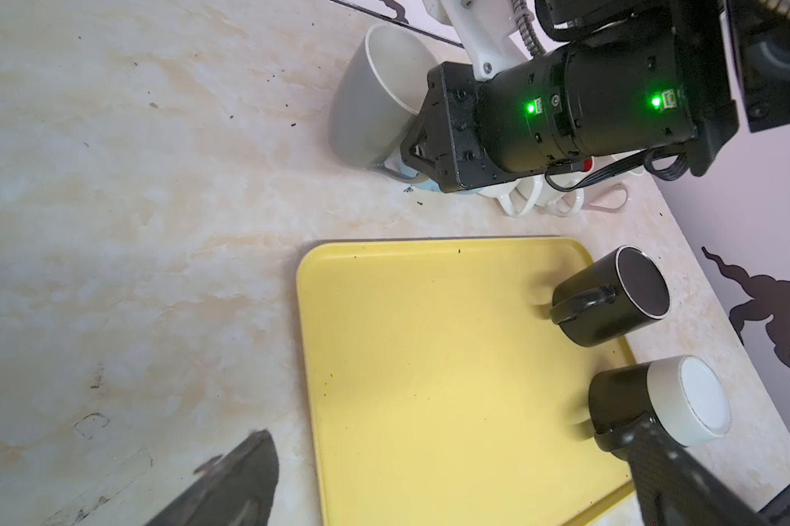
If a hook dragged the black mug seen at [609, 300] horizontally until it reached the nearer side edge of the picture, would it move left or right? right
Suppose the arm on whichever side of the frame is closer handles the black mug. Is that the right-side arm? yes
